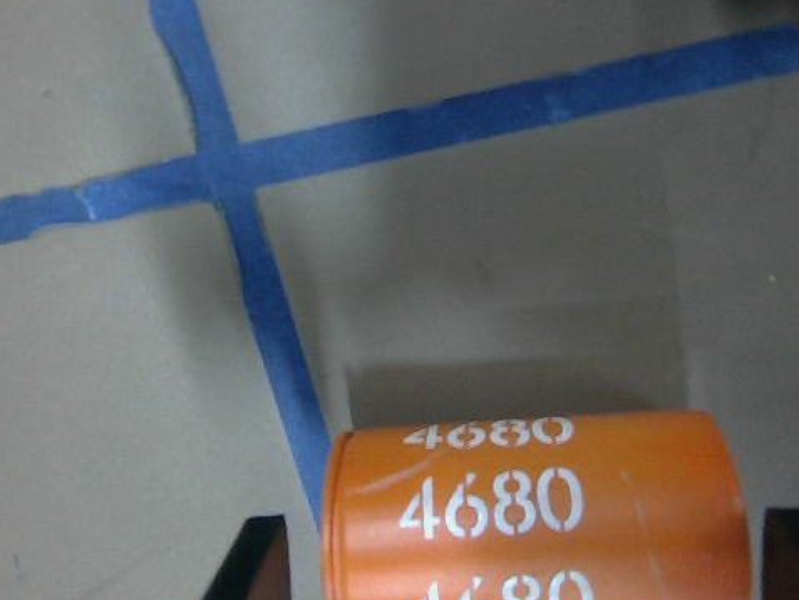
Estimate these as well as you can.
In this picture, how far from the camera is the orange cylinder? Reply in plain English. The depth of the orange cylinder is 144mm.
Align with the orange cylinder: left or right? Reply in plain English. To grasp the orange cylinder, the jaws have to slide right.
